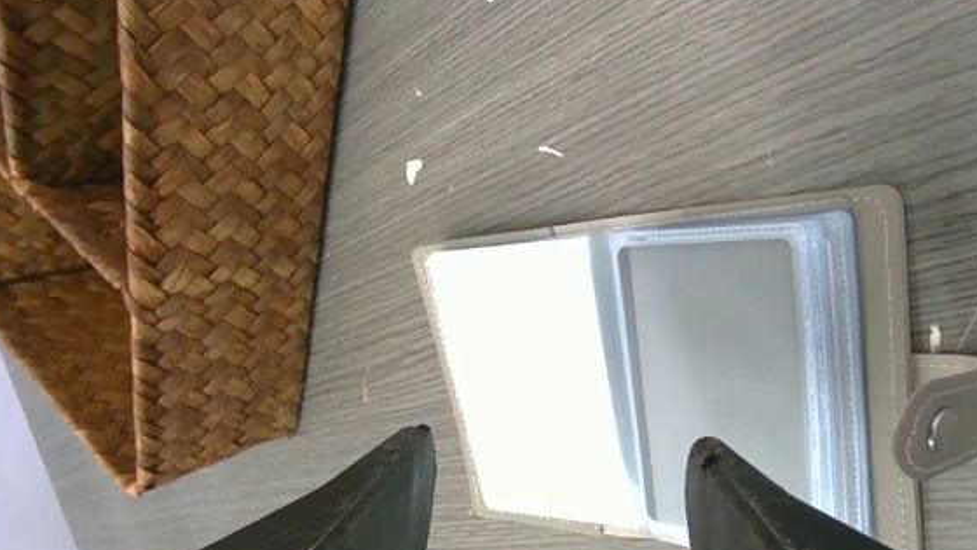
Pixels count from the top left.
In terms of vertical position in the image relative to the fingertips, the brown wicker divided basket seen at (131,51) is further up.
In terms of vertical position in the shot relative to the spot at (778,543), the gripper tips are further up.
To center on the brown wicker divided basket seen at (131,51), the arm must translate left.
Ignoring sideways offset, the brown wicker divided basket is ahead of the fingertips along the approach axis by 128 mm.
